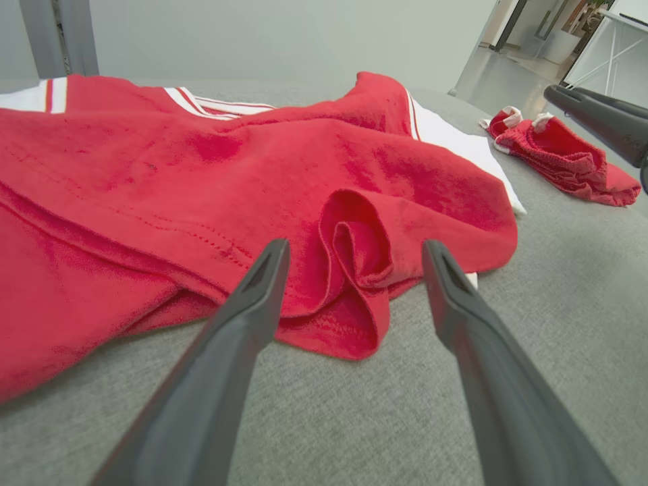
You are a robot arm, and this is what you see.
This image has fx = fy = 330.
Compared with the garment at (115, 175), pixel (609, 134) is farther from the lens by 1.7 inches.
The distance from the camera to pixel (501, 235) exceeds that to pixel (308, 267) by 1.9 inches.
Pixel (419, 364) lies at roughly 5.7 inches from the camera.
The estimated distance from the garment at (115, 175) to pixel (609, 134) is 10.9 inches.
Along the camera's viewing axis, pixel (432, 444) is 4.9 inches out.
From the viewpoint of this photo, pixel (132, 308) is 4.3 inches away.
